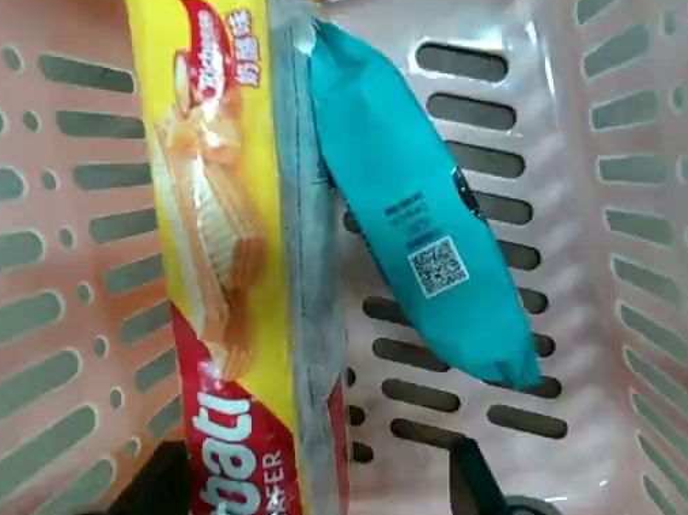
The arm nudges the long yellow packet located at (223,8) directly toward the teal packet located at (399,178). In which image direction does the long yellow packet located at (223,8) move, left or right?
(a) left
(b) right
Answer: (b) right
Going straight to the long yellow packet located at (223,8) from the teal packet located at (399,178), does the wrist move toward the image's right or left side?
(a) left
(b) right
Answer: (a) left
